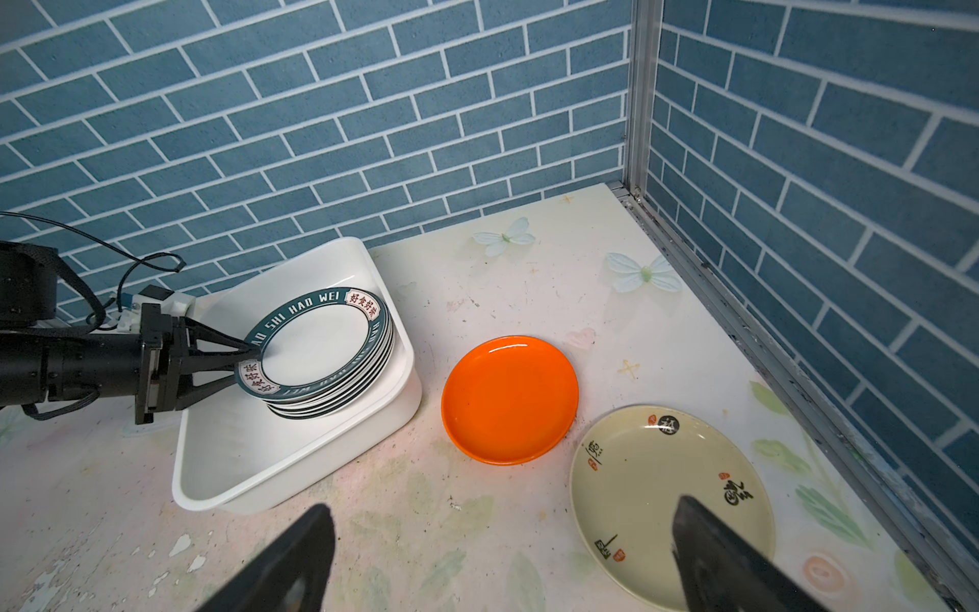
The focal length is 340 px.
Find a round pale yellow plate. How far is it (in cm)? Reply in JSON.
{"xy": [650, 455], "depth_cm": 32.4}
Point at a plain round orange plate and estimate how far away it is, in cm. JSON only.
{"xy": [511, 385], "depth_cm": 40.0}
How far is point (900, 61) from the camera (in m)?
0.250
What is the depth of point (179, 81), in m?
0.493
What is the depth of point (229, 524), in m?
0.366
